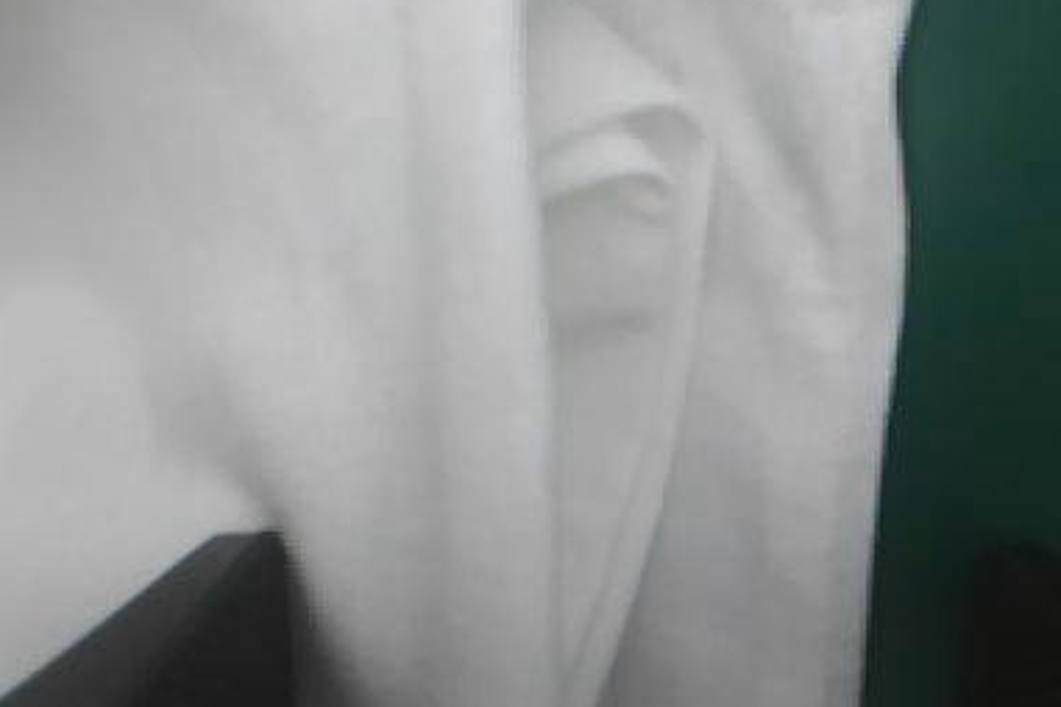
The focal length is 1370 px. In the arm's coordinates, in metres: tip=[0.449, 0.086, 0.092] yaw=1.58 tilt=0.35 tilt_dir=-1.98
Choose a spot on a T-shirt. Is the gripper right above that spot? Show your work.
T-shirt: pixel (285, 90)
Going straight down, the gripper lands at: (634, 630)
Offset right in the picture ~ -0.034 m
Offset up in the picture ~ 0.047 m
Picture right, in the arm's axes = (cos(yaw), sin(yaw)) = (cos(1.58), sin(1.58)) = (-0.009, 1.000)
Picture up, in the arm's axes = (-sin(yaw), cos(yaw)) = (-1.000, -0.009)
Move = offset right * picture right + offset up * picture up = -0.034 * (-0.009, 1.000) + 0.047 * (-1.000, -0.009) = (-0.047, -0.034) m
New position = tip + move = (0.449, 0.086) + (-0.047, -0.034) = (0.402, 0.052) m
Distance to move = sqrt((-0.047)**2 + (-0.034)**2) = 0.058 m
Lined up (within 0.02 m)? 0.058 >= 0.02, so no
